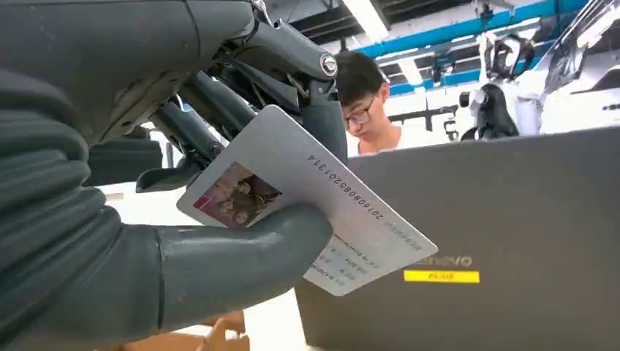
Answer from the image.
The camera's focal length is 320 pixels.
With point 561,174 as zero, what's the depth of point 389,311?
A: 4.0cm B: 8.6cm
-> B
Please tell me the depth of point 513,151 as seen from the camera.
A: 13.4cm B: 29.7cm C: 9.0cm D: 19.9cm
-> B
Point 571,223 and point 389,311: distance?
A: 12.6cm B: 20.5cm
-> B
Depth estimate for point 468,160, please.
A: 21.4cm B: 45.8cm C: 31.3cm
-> C
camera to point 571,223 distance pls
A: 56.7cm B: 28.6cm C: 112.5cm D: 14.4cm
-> B
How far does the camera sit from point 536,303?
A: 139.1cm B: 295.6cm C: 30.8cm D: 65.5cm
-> C
